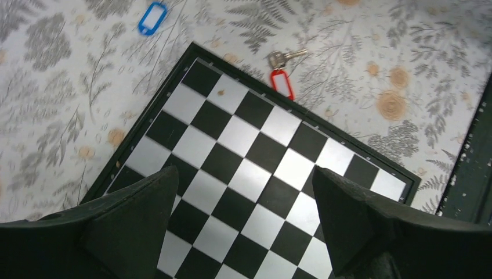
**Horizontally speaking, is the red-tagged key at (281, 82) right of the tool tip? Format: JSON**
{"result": true}

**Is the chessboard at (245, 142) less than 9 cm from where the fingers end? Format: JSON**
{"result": false}

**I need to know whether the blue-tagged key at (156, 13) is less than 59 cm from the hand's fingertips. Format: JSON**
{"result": true}

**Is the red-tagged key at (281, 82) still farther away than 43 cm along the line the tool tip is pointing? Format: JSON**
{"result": false}

